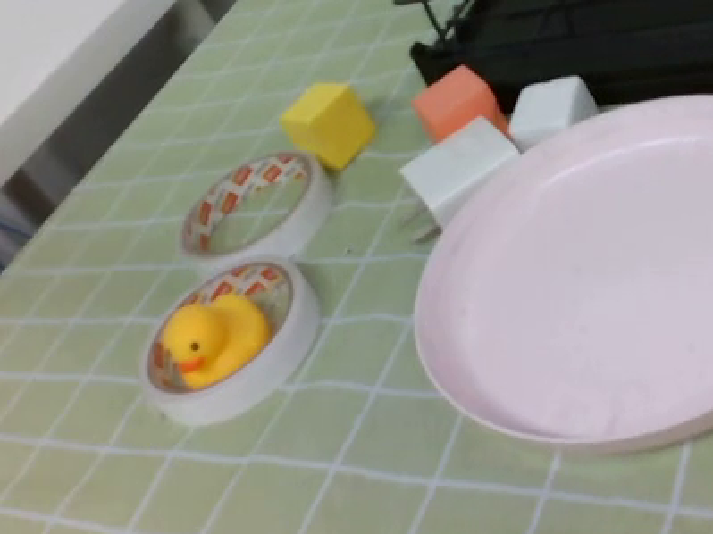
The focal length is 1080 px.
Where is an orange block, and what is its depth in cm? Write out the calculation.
Pixel: (460, 97)
Opposite edges: (425, 127), (492, 94)
Size in the image = √((492 - 425)² + (127 - 94)²) = 75 px
Physical size ≈ 3.8 cm
Depth = focal length · physical size / size in the image = 1080 · 3.8 / 75 = 54.7 cm
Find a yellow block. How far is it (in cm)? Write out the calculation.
Pixel: (329, 124)
Opposite edges: (301, 95), (358, 151)
Size in the image = √((358 - 301)² + (151 - 95)²) = 80 px
Physical size ≈ 4.5 cm
Depth = focal length · physical size / size in the image = 1080 · 4.5 / 80 = 60.8 cm
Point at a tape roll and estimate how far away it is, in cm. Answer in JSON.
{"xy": [290, 236], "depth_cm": 56.1}
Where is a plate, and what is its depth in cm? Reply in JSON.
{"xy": [654, 267], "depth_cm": 45.0}
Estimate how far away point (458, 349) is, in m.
0.463
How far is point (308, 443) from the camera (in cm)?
46.1
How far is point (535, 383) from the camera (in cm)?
43.3
